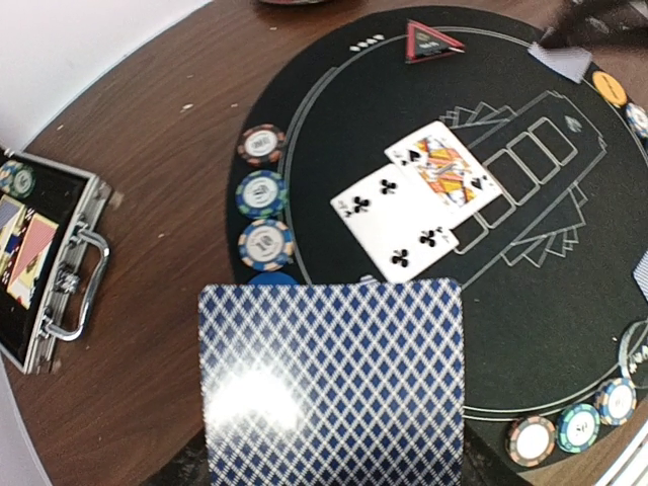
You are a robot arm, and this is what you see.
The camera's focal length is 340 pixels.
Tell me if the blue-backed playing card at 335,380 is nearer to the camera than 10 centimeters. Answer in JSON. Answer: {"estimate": true}
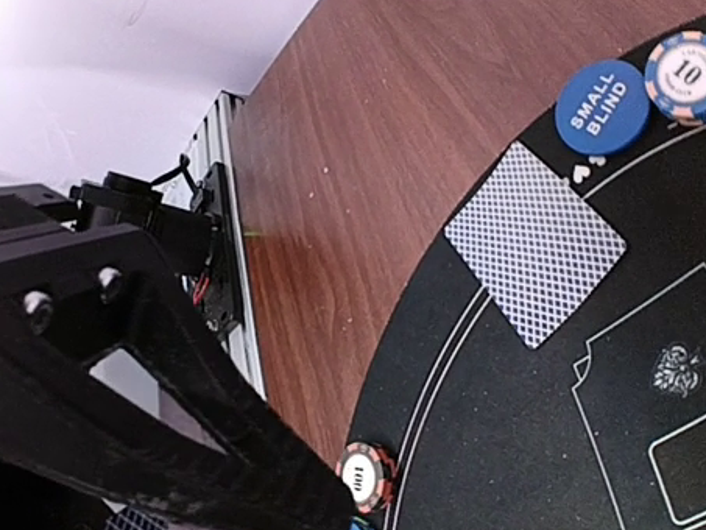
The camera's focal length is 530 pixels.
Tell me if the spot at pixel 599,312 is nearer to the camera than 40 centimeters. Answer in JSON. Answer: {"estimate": true}
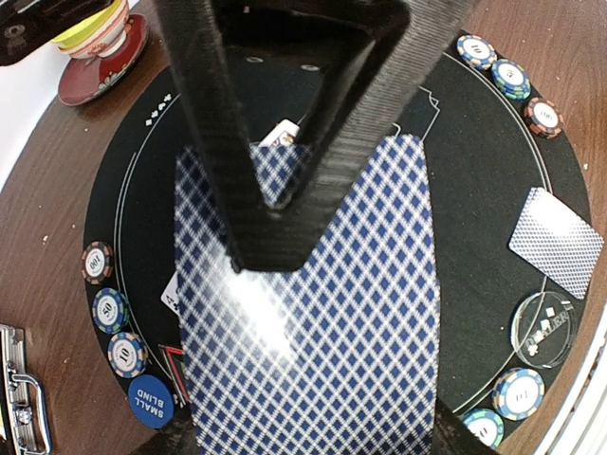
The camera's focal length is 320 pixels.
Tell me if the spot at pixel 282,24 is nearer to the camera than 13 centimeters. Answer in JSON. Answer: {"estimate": true}
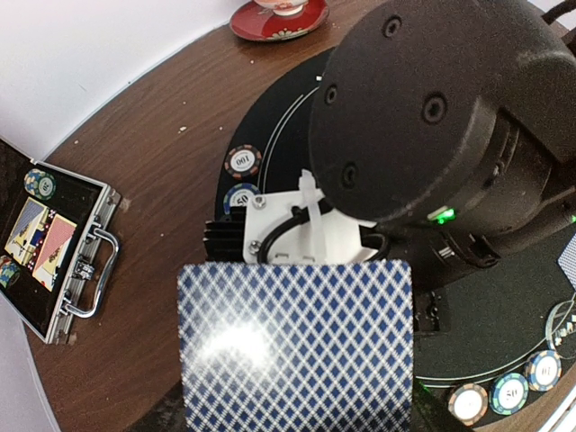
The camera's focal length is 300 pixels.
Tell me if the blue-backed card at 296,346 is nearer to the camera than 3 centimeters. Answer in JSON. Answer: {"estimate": false}
